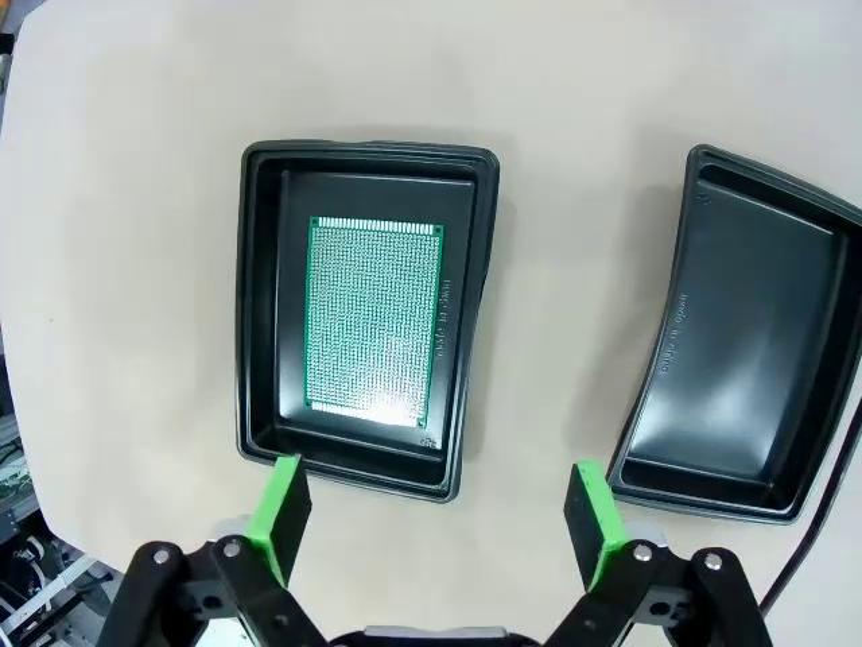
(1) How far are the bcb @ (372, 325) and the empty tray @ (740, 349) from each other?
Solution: 217 mm
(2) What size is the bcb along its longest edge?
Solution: 119 mm
